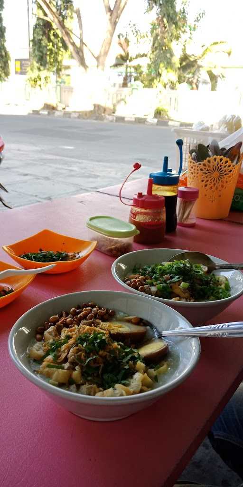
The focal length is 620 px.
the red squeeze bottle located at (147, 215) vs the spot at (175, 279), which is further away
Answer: the red squeeze bottle located at (147, 215)
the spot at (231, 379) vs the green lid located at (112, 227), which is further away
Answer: the green lid located at (112, 227)
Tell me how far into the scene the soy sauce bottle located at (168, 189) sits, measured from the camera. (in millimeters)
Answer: 1140 millimeters
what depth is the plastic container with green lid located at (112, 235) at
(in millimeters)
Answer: 996 millimeters
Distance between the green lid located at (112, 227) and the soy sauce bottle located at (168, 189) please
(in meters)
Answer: 0.174 meters
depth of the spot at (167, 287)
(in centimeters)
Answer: 82.9 centimeters
